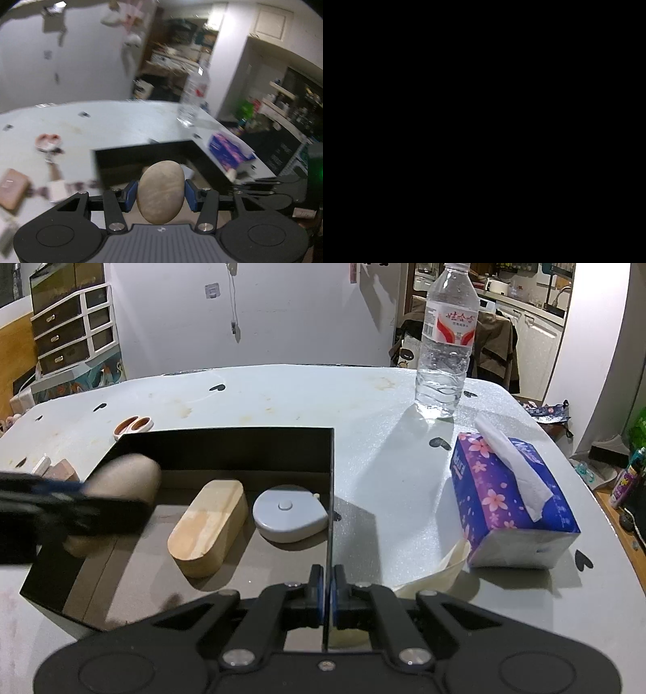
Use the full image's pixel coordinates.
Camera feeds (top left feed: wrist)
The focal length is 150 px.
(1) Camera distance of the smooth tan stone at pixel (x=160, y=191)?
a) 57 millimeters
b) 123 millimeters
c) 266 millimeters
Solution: b)
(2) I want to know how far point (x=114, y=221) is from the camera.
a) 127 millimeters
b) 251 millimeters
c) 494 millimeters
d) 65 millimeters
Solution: d)
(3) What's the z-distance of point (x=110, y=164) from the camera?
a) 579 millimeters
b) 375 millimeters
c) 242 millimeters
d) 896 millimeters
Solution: c)
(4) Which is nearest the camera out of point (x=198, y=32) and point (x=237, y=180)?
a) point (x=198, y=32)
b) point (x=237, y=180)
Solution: b)
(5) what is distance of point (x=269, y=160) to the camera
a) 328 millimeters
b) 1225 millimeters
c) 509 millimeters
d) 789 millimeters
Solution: b)
